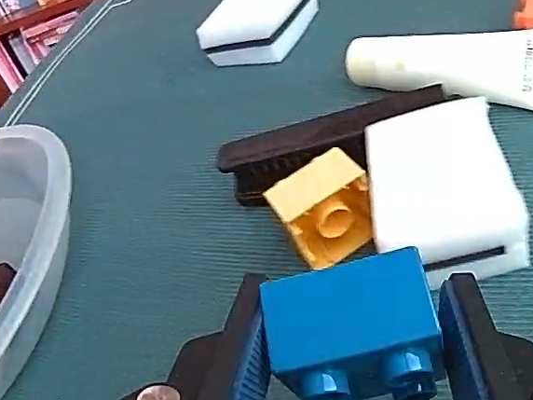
teleop here, will the blue brick at x=354, y=330 fit between the pads at 0.051 metres open?
(A) No (B) Yes
Answer:
(B)
What's the distance from my viewpoint to the yellow brick at x=318, y=204?
(A) 0.426 metres (B) 0.930 metres (C) 0.195 metres
Answer:
(C)
Which is the more distant of the blue brick at x=354, y=330 and the white tube at x=504, y=65?
(A) the white tube (B) the blue brick
Answer:
(A)
Give me the direct distance from the yellow brick at x=318, y=204 to the blue brick at x=354, y=330.
(A) 0.098 metres (B) 0.045 metres
Answer:
(A)
